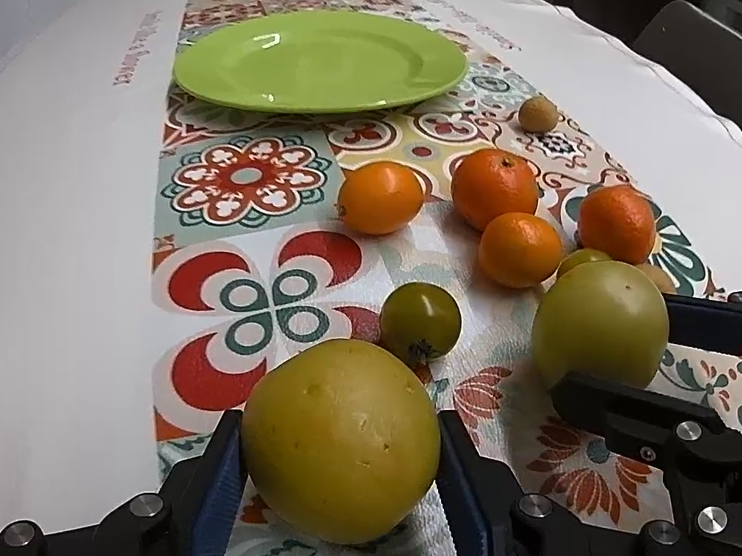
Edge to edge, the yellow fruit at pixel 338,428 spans 1.8 inches.
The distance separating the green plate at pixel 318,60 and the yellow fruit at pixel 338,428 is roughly 12.5 inches.
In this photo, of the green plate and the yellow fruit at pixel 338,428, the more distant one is the green plate.
